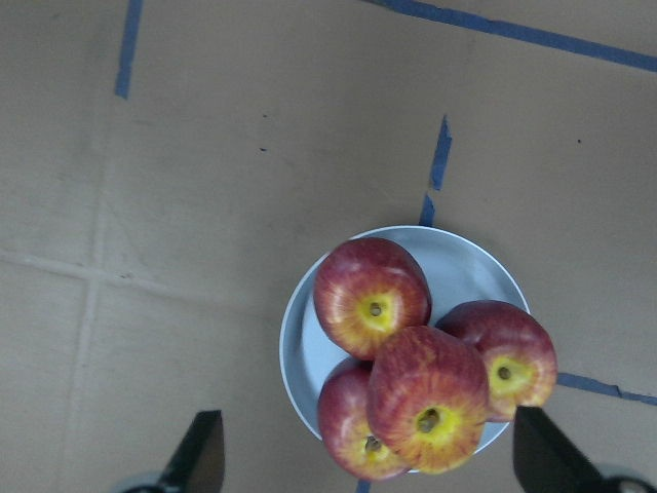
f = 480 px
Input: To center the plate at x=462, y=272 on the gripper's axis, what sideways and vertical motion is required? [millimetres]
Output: right by 81 millimeters / up by 21 millimeters
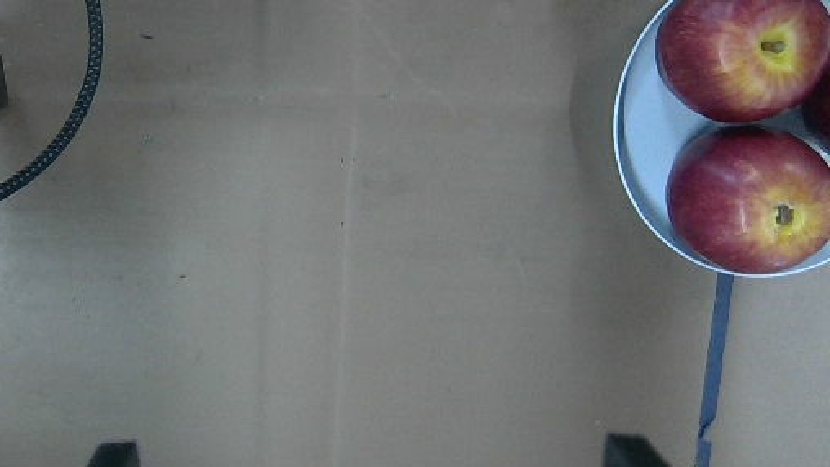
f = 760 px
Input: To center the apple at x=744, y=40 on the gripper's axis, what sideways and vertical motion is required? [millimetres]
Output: right by 197 millimeters / up by 106 millimeters
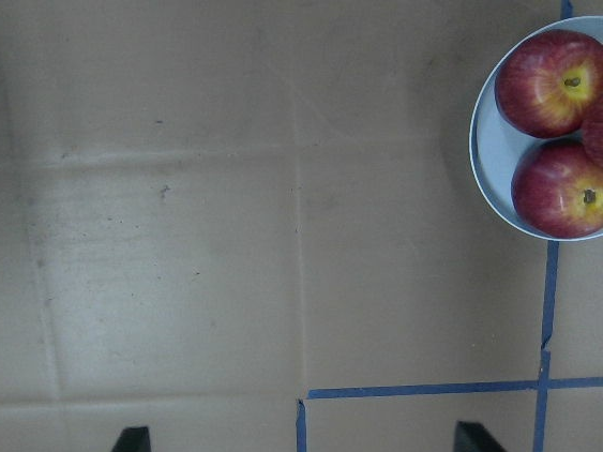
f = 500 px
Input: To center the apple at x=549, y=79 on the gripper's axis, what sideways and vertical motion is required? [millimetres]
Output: right by 192 millimeters / up by 165 millimeters
